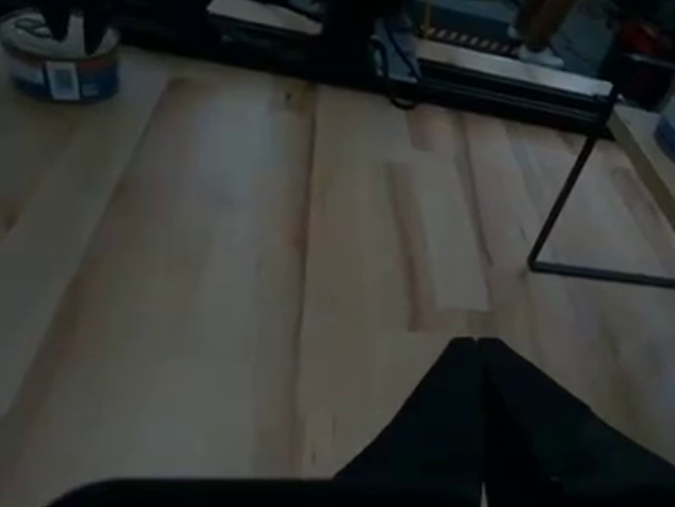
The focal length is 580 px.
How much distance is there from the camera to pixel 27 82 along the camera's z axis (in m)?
0.499

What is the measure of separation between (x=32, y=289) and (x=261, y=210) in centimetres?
15.8

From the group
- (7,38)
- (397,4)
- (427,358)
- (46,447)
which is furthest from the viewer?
(397,4)

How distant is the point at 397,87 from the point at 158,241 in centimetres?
33.1

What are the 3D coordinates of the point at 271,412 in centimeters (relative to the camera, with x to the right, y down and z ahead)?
(-3.5, 8.7, 32.0)

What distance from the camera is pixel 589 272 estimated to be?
0.454 metres

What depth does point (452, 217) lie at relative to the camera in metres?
0.485

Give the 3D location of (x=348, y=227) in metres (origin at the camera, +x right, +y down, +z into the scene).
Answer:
(0.010, -0.020, 0.451)

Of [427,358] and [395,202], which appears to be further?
[395,202]

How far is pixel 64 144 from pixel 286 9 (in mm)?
350

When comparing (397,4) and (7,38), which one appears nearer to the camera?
(7,38)

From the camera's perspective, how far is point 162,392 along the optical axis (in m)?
0.320

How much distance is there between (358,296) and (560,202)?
0.170 meters

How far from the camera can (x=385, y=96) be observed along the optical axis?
628mm

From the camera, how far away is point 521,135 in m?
0.623

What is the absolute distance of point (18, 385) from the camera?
0.311 metres

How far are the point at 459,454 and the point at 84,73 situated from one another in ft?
1.678

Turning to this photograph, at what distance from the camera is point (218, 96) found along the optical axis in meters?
0.562

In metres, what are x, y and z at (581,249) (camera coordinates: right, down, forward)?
(0.214, -0.004, 0.481)

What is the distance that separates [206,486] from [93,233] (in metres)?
0.395

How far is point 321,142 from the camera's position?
535 mm

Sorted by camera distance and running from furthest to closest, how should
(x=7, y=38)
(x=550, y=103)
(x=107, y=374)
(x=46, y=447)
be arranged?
(x=550, y=103)
(x=7, y=38)
(x=107, y=374)
(x=46, y=447)

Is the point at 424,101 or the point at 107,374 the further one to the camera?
the point at 424,101
